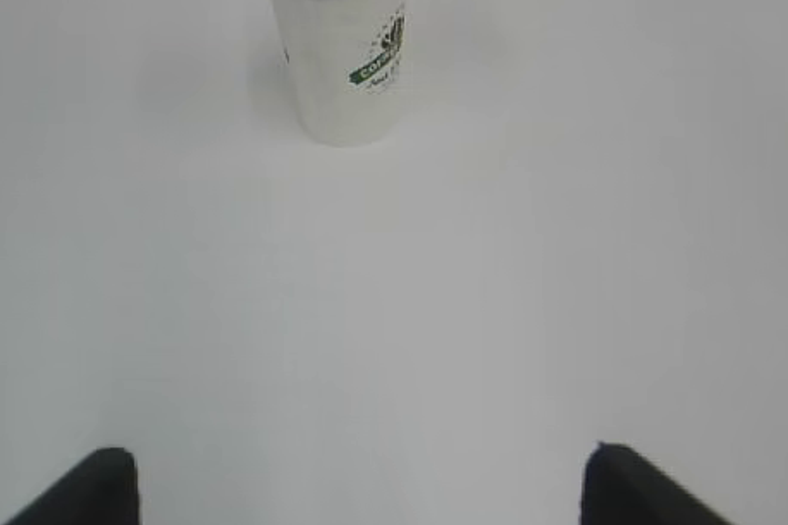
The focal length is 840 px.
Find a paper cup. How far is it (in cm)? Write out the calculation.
Position in the image: (339, 19)
Edges: (277, 24), (405, 24)
Size in pixels = 405 - 277 = 128 px
True size ≈ 6.8 cm
Distance = focal length · true size / size in pixels = 840 · 6.8 / 128 = 44.6 cm
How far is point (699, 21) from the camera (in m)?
0.55
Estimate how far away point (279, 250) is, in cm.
45.6
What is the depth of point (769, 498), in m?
0.35
